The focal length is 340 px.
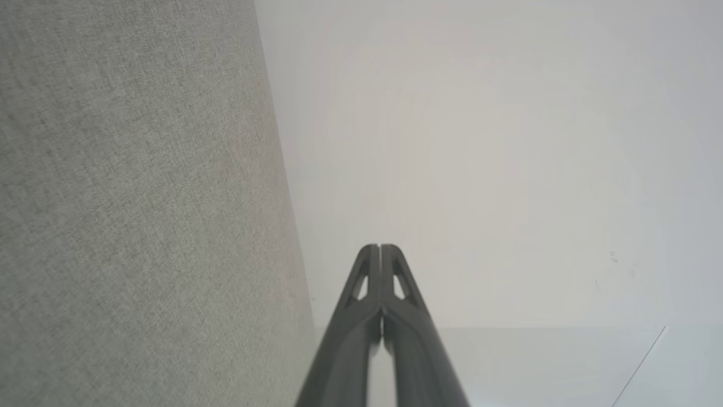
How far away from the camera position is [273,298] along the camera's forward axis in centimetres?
34.9

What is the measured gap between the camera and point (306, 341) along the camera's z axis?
449 mm

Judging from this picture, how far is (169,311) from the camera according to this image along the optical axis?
200 millimetres

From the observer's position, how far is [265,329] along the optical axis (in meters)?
0.33
